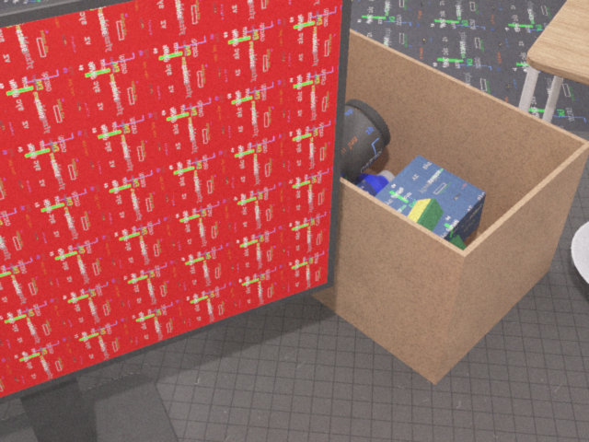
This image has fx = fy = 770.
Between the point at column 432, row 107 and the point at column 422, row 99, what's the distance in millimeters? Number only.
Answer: 17
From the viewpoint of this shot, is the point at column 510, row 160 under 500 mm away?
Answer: no
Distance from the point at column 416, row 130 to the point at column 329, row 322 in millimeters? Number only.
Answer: 308
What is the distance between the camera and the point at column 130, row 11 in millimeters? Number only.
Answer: 529
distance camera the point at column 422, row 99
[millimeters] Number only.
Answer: 1057
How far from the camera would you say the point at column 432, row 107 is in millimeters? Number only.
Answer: 1052
